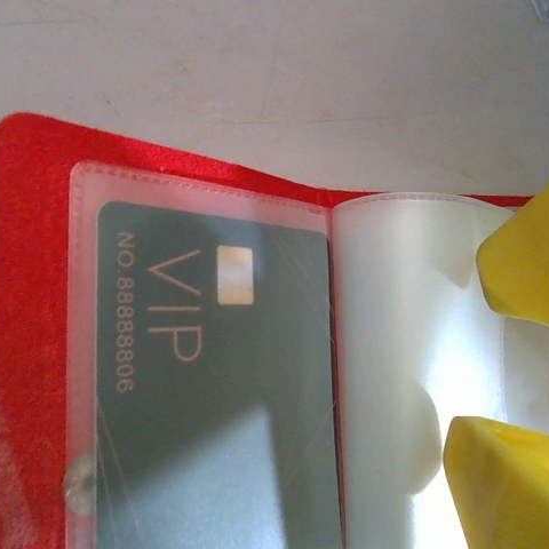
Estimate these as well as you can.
<question>What's the left-right, up-down, front-back correction to get the jaws on the dark VIP card seen at (x=228, y=379), in cm? No need to be exact.</question>
<answer>left 1, up 2, back 1</answer>
<question>What's the left-right and up-down distance between where the gripper is pointing and the card holder seen at (x=26, y=229), in cm? No need to be exact.</question>
<answer>left 3, up 5</answer>
<question>the depth at the card holder seen at (x=26, y=229), in cm? No need to be exact. Just the number.</question>
<answer>6</answer>
